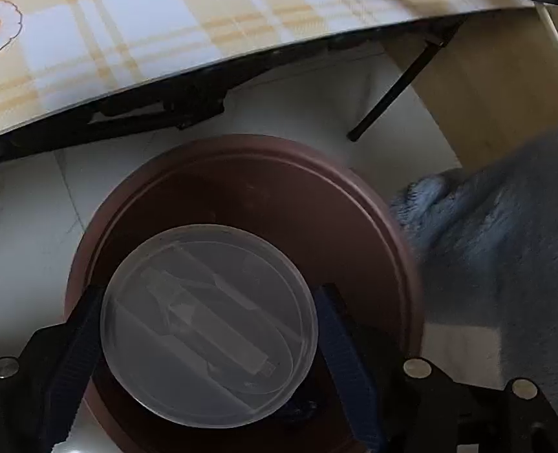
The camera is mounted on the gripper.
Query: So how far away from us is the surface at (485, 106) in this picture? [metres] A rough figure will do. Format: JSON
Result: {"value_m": 0.75}
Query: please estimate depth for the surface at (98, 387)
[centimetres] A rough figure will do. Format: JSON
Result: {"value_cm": 21}
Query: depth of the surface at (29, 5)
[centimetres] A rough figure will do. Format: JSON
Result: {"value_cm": 10}
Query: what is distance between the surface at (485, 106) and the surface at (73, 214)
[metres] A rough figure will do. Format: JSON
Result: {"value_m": 0.82}
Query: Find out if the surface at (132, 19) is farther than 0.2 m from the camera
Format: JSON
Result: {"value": false}
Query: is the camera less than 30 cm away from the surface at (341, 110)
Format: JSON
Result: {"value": false}
